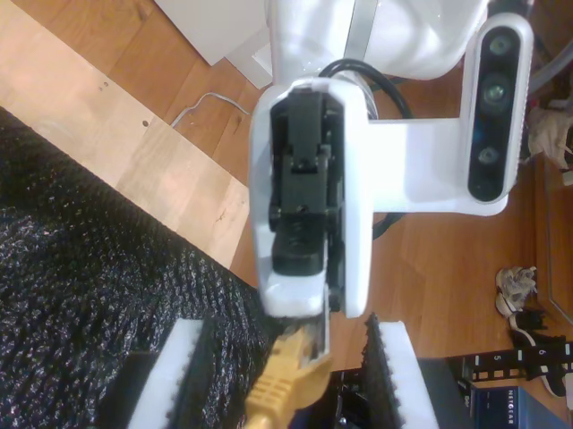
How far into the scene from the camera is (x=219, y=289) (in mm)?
561

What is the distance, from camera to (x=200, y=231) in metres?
0.69

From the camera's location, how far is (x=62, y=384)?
1.417 feet

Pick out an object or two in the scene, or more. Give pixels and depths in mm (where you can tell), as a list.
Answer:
- yellow boot (284, 382)
- Netgear box (519, 406): 502 mm

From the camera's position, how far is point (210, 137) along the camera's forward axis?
193.3 centimetres

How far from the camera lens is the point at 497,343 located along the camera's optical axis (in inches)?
116.88

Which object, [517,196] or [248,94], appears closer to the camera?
[248,94]

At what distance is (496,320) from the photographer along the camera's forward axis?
302.5cm

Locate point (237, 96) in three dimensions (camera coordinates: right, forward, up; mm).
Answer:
(-211, 2079, 445)

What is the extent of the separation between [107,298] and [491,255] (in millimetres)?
3023

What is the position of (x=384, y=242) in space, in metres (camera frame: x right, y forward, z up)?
(0.413, 2.465, -0.136)

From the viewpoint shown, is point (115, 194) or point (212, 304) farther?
point (212, 304)

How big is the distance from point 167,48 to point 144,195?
4.529 feet

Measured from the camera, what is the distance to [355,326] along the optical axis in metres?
2.14

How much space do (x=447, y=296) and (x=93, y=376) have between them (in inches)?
97.00

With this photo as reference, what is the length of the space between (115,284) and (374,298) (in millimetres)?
1914

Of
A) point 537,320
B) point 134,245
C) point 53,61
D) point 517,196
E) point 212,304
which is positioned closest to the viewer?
point 134,245

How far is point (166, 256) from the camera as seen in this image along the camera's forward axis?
0.53 m
